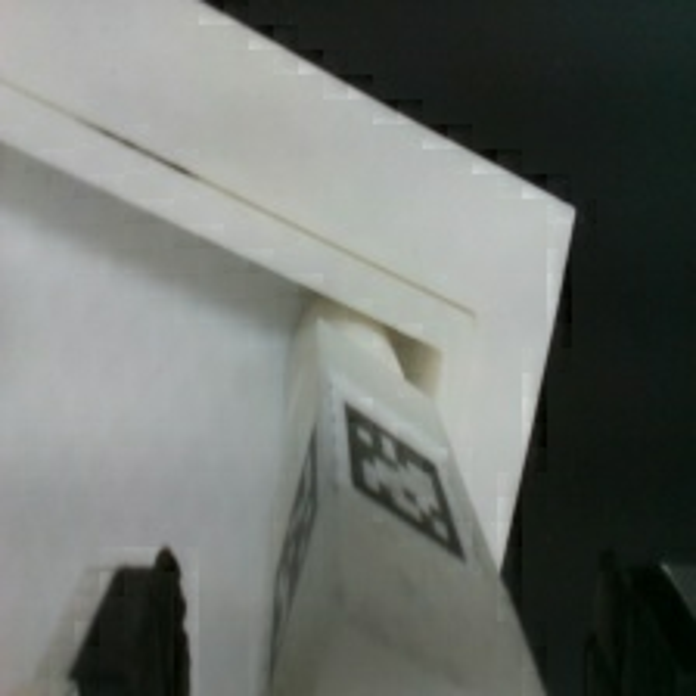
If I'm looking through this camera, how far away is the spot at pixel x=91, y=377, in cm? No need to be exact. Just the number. 14
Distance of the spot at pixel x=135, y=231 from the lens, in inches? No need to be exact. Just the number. 5
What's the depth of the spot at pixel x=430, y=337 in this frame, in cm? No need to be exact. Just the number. 12
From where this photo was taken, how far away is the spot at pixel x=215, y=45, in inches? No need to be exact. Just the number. 4
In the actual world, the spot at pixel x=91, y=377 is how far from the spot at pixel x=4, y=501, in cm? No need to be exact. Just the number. 3
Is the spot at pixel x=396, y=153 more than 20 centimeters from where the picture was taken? no
